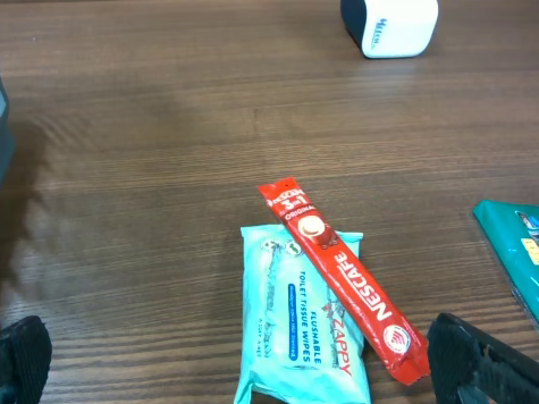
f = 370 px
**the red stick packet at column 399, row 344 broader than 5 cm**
nope

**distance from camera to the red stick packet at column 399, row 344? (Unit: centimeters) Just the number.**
19.8

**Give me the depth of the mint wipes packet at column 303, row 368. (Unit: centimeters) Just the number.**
18.8

